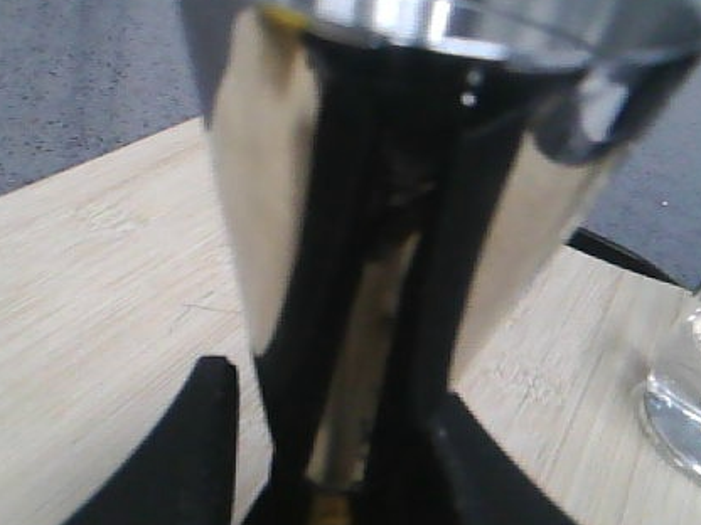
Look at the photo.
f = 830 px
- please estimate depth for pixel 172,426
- 87 mm.
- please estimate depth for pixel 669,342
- 217 mm.
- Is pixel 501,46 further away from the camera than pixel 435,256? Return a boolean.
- True
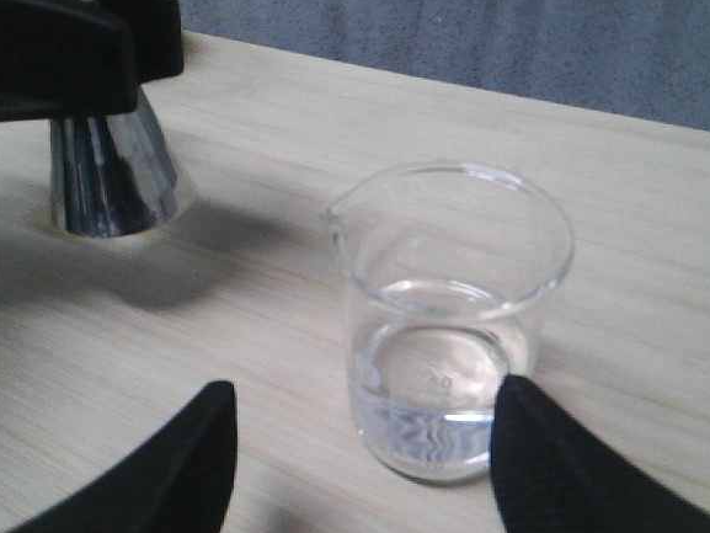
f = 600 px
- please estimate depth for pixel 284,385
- 164 mm.
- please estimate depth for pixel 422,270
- 197 mm.
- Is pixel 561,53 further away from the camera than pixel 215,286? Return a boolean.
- True
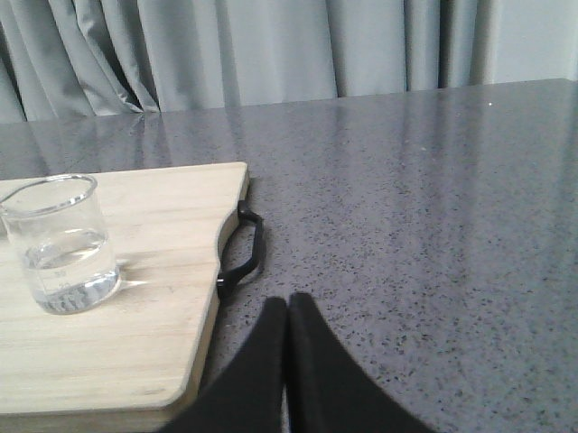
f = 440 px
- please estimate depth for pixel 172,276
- 252 mm.
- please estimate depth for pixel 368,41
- 690 mm.
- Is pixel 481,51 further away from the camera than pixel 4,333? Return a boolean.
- True
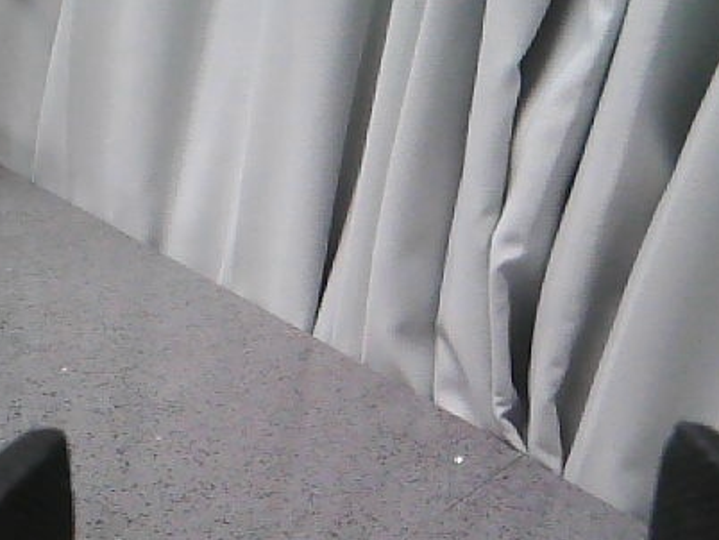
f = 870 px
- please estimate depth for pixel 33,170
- 909 mm.
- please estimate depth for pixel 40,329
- 631 mm.
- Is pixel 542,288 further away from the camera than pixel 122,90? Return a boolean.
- False
